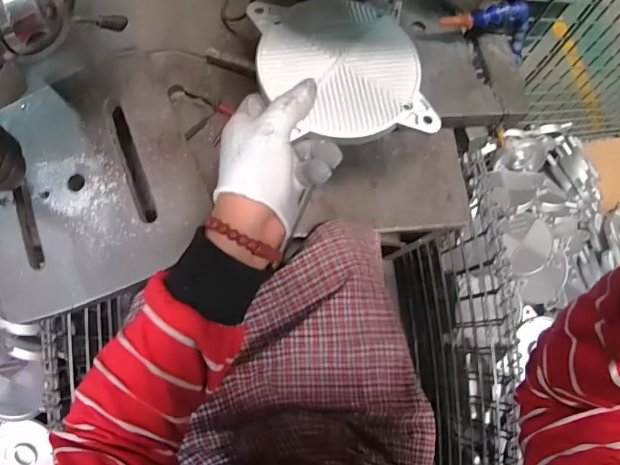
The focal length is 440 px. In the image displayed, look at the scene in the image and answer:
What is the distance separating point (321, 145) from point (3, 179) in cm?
26.7

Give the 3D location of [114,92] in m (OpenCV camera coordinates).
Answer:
(-0.215, -0.154, 0.441)

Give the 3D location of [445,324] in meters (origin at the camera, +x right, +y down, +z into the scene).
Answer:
(0.293, 0.198, 0.905)

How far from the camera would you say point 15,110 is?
42.9cm

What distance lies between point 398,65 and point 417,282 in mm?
732

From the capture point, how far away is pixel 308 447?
1.461 feet

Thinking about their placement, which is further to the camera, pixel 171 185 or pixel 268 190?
pixel 171 185

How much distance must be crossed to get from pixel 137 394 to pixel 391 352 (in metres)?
0.35

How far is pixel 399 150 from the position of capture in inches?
28.98

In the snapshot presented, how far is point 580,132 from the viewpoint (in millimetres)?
1163

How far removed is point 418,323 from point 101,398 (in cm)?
84.3

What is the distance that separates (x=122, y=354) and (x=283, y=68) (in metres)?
0.26

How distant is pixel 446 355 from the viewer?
89.8 centimetres

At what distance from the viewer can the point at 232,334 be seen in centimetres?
32.1

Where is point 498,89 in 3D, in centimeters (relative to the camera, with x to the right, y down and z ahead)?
(18.3, -13.0, 37.9)

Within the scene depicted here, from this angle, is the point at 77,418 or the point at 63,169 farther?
the point at 63,169

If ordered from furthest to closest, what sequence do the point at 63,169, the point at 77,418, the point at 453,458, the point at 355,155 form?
1. the point at 453,458
2. the point at 355,155
3. the point at 63,169
4. the point at 77,418

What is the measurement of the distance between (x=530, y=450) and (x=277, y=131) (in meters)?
0.31

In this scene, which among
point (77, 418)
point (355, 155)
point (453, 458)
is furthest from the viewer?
point (453, 458)

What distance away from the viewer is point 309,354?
534 mm

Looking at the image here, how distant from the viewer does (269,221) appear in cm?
31.1

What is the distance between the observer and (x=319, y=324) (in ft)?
1.78
